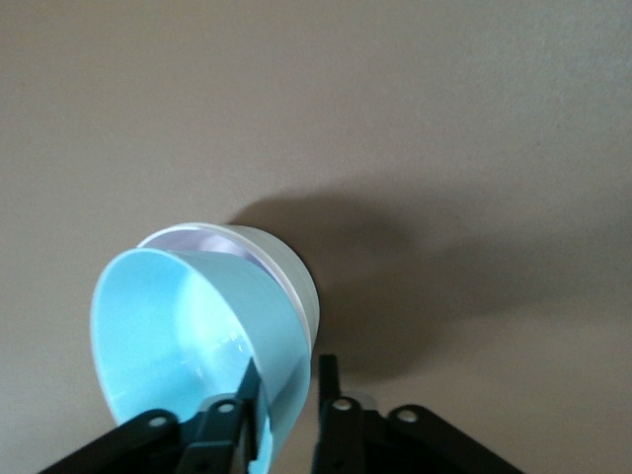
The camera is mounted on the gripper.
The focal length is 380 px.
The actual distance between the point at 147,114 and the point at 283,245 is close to 5 inches.
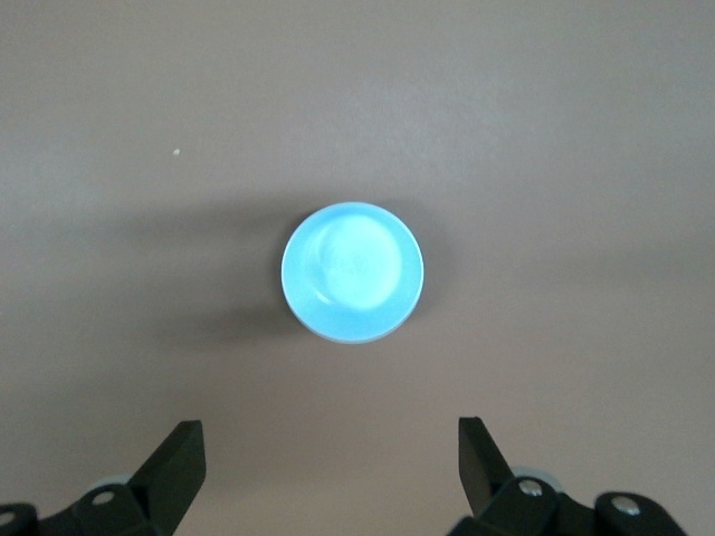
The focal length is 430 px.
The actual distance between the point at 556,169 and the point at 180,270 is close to 14 inches.
